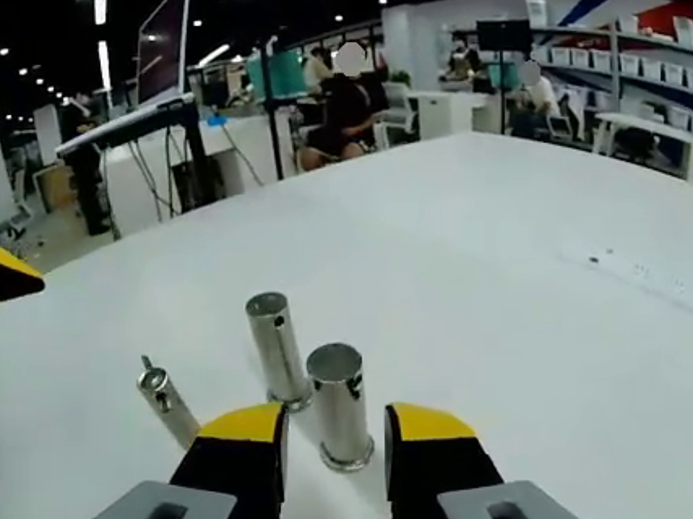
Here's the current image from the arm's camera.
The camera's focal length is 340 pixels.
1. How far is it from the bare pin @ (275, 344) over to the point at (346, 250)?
roughly 18.6 cm
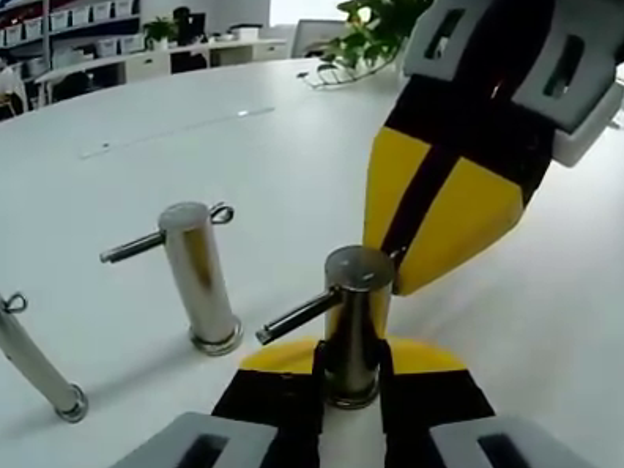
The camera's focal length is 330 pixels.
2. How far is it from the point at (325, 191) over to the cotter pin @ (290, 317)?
roughly 18.9 cm
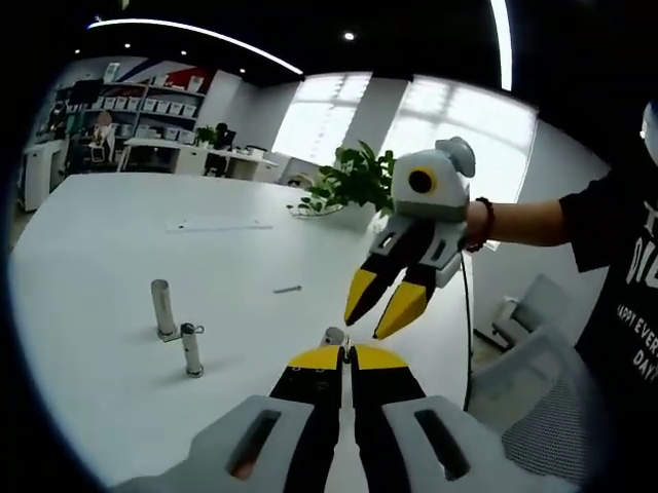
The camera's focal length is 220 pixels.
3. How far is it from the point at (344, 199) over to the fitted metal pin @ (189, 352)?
roughly 74.4 cm
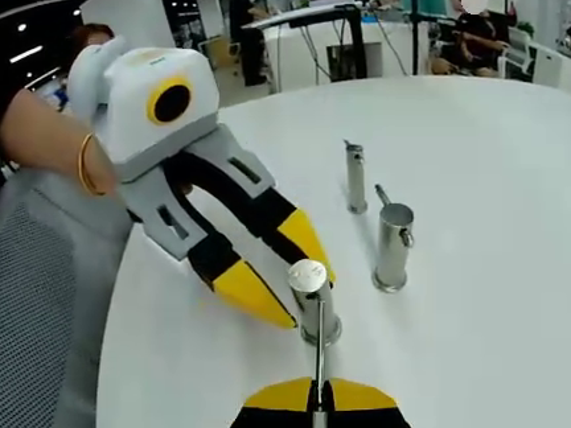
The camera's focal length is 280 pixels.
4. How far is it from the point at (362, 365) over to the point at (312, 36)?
roughly 203.8 cm
